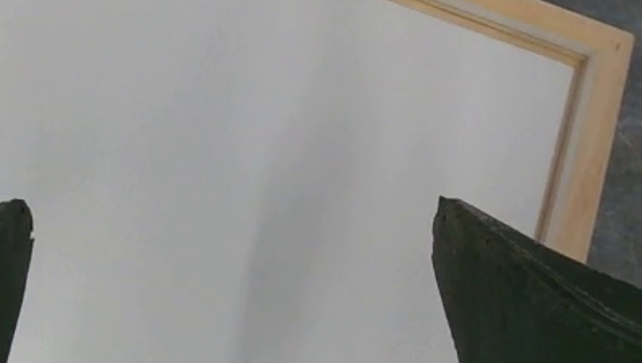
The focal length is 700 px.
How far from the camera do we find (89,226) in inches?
11.47

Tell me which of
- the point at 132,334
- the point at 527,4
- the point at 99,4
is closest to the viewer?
the point at 132,334

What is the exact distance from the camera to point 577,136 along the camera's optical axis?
12.91 inches

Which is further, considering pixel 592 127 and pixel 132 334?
pixel 592 127

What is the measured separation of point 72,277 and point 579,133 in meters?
0.231

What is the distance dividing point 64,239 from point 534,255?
8.86 inches

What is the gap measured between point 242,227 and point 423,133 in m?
0.094

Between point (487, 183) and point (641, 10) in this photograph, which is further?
point (641, 10)

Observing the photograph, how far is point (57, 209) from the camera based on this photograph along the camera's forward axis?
11.42 inches

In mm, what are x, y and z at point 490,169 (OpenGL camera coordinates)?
(75, 6, -329)

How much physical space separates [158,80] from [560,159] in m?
0.186

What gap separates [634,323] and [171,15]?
270 millimetres

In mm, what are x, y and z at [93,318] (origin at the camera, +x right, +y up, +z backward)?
(-94, -57, -284)

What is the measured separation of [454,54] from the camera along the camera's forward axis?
0.338 m

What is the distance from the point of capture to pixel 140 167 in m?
0.300

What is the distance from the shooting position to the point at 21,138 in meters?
0.293

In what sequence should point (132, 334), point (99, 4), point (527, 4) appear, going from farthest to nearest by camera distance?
point (527, 4) > point (99, 4) > point (132, 334)

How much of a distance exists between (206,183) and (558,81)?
171mm

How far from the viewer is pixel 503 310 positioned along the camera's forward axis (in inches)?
4.49

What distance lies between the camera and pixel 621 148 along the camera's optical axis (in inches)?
13.61

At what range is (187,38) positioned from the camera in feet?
1.040

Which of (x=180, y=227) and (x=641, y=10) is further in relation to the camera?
(x=641, y=10)

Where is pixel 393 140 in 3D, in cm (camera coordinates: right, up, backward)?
(3.2, 1.9, -32.4)
